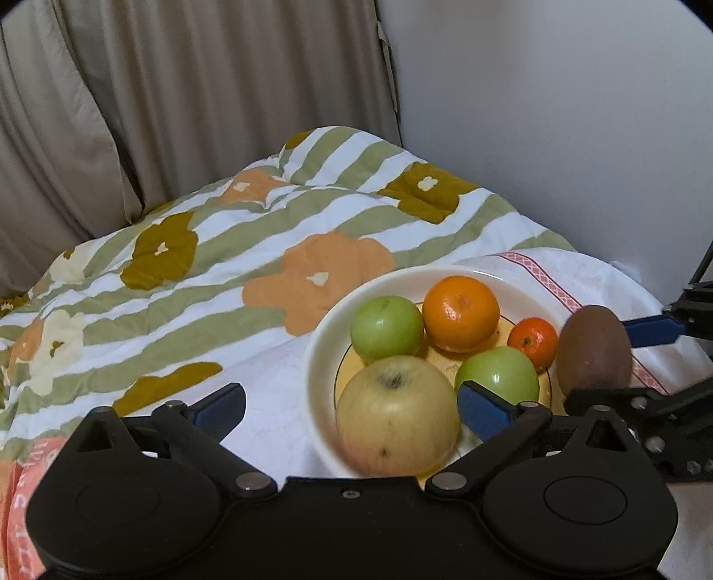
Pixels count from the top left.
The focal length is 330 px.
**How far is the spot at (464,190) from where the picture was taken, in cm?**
67.7 centimetres.

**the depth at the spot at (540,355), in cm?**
20.7 centimetres.

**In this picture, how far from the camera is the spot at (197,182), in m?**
1.074 metres.

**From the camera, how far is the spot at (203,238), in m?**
0.712 metres.

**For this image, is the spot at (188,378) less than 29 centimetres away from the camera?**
No.

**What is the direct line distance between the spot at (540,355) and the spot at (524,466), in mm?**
174 millimetres.

